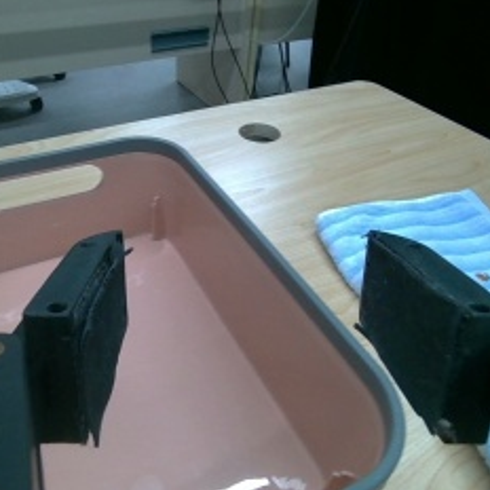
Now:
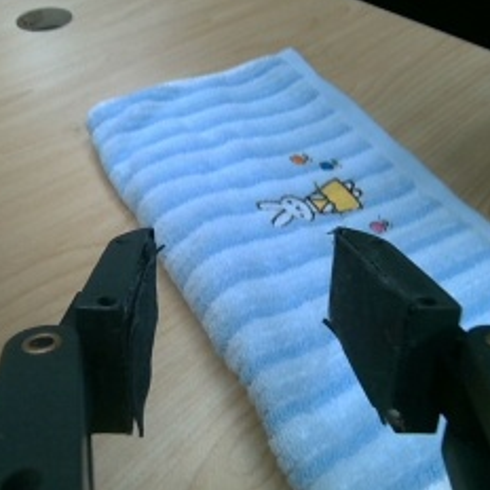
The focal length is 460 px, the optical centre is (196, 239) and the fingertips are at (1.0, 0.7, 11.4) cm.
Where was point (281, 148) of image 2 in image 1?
[468, 267]
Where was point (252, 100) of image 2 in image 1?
[440, 225]
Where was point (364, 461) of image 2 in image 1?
out of view
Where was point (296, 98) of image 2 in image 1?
[475, 229]
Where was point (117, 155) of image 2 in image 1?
[345, 251]
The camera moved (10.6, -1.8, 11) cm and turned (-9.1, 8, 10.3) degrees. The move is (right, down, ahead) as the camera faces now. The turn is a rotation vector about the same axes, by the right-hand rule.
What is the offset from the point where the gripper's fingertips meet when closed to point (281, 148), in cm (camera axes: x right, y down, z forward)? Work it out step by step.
In image 1: (468, 267)
Lens distortion: small
With the camera's turn undone = (468, 267) rotated by (9.1, -8, -10.3) degrees = (384, 154)
Parallax in x = 384 - 281 = 103 px
Pixels from centre = 384 - 196 = 188 px
Depth = (focal length * move right - pixels from centre * move ahead) / parallax = (460 * 10.6 - 188 * 11) / 103 = (4876 - 2068) / 103 = 2808 / 103 = 27.3 cm
Right of the camera = (x - centre x) * depth / focal length = (281 - 196) * 27.3 / 460 = 5.0 cm
Down from the camera = (y - centre y) * depth / focal length = (148 - 239) * 27.3 / 460 = -5.4 cm
From the fingertips = (right, down, depth) - fingertips = (5.0, -5.4, 27.3) - (1.0, 0.7, 11.4) = (4.0, -6.1, 15.9) cm
Between the fingers? no
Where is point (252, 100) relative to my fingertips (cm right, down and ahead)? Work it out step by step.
In image 1: (440, 225)
Lens distortion: small
With the camera's turn undone = (440, 225) rotated by (9.1, -8, -10.3) degrees = (355, 118)
Parallax in x = 355 - 252 = 103 px
Pixels from centre = 355 - 196 = 159 px
Depth = (focal length * move right - pixels from centre * move ahead) / parallax = (460 * 10.6 - 159 * 11) / 103 = (4876 - 1749) / 103 = 3127 / 103 = 30.4 cm
Right of the camera = (x - centre x) * depth / focal length = (252 - 196) * 30.4 / 460 = 3.7 cm
Down from the camera = (y - centre y) * depth / focal length = (100 - 239) * 30.4 / 460 = -9.2 cm
From the fingertips = (right, down, depth) - fingertips = (3.7, -9.2, 30.4) - (1.0, 0.7, 11.4) = (2.7, -9.9, 19.0) cm
Between the fingers? no
